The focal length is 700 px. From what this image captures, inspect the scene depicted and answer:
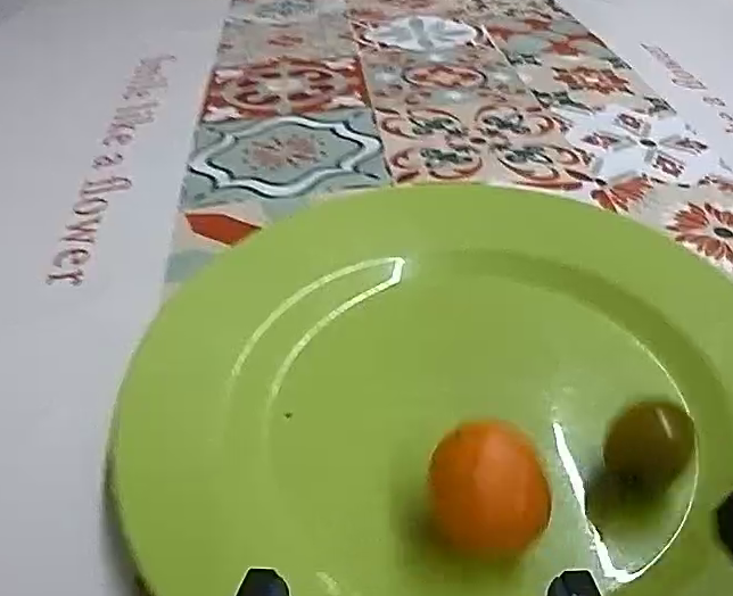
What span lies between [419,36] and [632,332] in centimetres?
33.9

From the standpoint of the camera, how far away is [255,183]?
0.330m

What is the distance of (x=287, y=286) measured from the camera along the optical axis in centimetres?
24.3

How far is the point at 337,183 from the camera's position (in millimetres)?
325

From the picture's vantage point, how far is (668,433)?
0.581 feet

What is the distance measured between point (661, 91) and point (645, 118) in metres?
0.060

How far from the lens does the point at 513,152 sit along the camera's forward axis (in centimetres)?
34.9

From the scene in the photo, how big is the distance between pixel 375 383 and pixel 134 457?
79 mm

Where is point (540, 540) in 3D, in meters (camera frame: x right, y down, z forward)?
(0.046, 0.065, 0.175)

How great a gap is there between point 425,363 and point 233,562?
0.094 meters

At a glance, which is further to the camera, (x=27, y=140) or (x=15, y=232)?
(x=27, y=140)

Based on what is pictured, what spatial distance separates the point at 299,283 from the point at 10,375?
0.375 ft

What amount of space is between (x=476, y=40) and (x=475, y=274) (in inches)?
11.89

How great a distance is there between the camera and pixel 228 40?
503mm

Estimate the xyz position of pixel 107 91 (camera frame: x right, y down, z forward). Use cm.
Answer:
(-17.6, -14.5, 44.3)

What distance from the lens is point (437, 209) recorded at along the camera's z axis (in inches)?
10.72

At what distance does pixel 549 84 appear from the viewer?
1.398 ft

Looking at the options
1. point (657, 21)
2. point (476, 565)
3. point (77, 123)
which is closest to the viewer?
point (476, 565)

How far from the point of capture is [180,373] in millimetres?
207

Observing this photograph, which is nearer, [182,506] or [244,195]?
[182,506]

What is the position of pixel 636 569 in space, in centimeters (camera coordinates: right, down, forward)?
(7.2, 7.1, 16.6)

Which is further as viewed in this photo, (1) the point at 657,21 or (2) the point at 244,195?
(1) the point at 657,21

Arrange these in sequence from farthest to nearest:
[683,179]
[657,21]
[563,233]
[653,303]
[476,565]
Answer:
1. [657,21]
2. [683,179]
3. [563,233]
4. [653,303]
5. [476,565]
